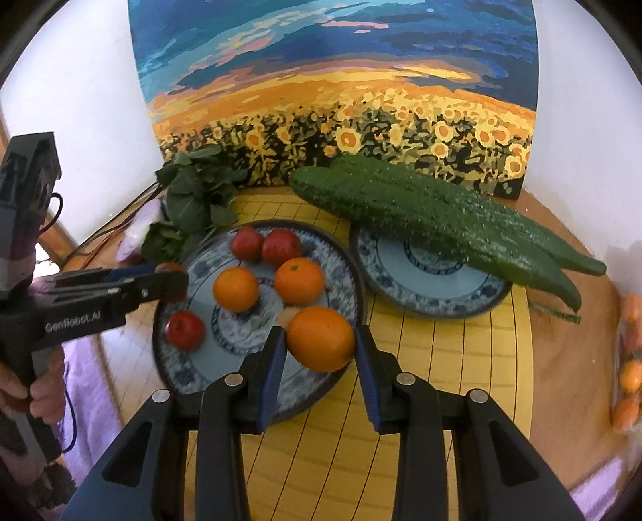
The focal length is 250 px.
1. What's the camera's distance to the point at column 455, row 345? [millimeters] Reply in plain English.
The point at column 455, row 345 is at a depth of 148 millimeters.
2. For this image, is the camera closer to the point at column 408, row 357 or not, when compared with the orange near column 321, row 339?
No.
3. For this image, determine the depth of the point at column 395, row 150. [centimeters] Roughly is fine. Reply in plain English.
Measured from the camera, the point at column 395, row 150 is 24 centimeters away.
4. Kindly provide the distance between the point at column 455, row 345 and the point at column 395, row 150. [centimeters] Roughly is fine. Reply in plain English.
The Euclidean distance from the point at column 455, row 345 to the point at column 395, row 150 measures 20 centimeters.
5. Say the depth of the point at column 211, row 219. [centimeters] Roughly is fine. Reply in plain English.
Measured from the camera, the point at column 211, row 219 is 22 centimeters away.
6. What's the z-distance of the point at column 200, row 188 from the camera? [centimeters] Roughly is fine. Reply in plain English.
From the viewpoint of this photo, the point at column 200, row 188 is 22 centimeters away.
